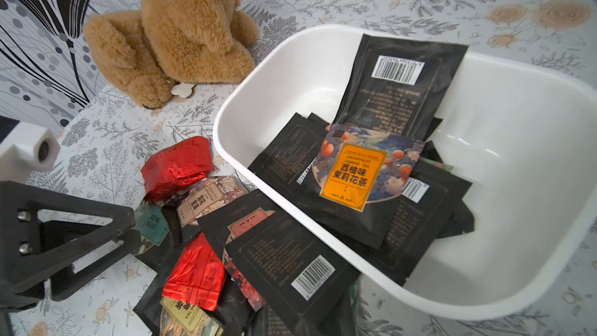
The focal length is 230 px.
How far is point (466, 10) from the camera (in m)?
0.265
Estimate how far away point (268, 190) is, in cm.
17.0
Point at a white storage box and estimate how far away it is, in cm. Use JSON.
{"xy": [518, 135], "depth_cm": 16.8}
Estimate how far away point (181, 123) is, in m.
0.343
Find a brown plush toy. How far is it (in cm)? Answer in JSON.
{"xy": [122, 54], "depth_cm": 29.6}
